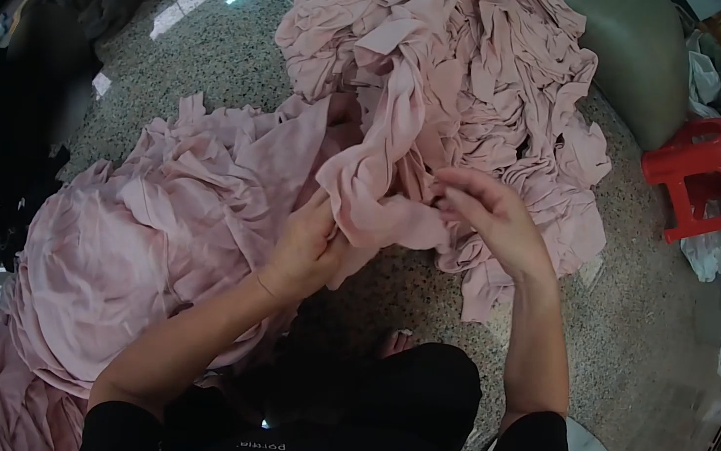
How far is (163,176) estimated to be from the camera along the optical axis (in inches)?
14.76

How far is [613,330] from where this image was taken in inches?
28.08

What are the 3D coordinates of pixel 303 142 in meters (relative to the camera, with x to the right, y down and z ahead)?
(-0.091, -0.134, 0.466)

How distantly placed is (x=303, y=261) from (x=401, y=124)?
19.9 centimetres

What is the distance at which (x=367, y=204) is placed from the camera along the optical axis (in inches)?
10.08

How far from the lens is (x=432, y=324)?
641 millimetres

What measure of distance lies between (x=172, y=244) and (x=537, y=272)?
398 mm

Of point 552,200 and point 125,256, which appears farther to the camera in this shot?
point 552,200

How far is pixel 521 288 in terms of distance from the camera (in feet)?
0.86

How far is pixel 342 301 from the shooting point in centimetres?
61.4

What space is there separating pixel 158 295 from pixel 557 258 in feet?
2.42

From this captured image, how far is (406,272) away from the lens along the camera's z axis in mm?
638

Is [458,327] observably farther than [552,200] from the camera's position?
Yes

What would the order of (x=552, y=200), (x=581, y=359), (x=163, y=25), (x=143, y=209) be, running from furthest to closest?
(x=581, y=359) → (x=163, y=25) → (x=552, y=200) → (x=143, y=209)

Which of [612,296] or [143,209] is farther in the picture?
[612,296]

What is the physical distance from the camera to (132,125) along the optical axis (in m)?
0.59

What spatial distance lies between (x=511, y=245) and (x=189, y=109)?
71.1 centimetres

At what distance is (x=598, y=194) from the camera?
2.393 feet

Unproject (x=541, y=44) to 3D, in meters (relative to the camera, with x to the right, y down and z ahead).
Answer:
(0.453, -0.458, 0.555)

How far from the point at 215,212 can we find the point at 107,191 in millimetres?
232

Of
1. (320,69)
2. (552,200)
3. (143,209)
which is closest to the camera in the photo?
(143,209)

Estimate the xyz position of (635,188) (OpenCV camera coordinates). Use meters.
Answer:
(1.023, -0.156, 0.764)

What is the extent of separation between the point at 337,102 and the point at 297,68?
108 mm
